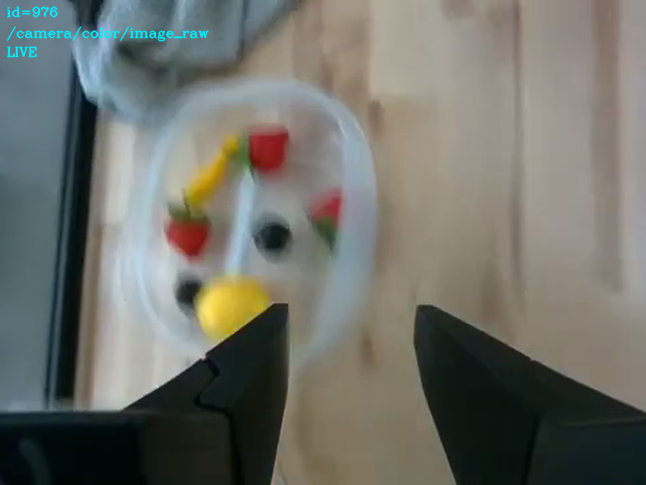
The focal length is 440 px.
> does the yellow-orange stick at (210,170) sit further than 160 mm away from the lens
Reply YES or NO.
YES
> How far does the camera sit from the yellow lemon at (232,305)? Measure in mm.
286
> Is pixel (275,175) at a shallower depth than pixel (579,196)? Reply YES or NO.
NO
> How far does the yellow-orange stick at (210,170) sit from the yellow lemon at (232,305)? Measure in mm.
104
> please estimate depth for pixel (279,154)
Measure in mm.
306
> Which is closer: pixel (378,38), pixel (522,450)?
pixel (522,450)
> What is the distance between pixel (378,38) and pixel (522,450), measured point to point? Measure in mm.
301
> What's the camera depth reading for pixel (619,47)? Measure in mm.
246
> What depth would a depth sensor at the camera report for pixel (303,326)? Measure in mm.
306
